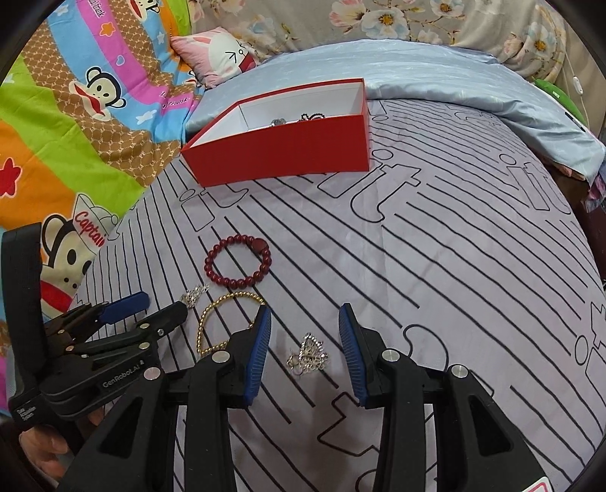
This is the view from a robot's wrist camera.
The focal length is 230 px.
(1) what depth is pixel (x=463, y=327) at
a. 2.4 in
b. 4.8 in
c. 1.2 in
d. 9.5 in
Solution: b.
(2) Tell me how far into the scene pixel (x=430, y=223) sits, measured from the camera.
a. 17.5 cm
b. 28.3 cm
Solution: a.
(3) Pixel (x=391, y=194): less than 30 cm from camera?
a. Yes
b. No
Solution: a.
